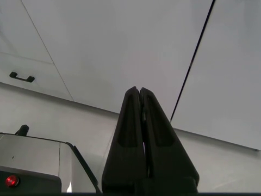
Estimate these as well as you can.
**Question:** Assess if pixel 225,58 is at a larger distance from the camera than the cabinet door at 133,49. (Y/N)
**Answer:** N

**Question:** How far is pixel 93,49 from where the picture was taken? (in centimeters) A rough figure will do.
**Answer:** 41 centimeters

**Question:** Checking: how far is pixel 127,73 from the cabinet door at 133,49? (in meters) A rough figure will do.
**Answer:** 0.08 meters

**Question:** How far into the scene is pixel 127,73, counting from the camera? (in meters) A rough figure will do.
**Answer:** 0.44 meters

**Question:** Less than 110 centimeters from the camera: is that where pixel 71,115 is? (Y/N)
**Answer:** Y

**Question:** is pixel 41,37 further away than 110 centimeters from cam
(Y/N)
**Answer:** N

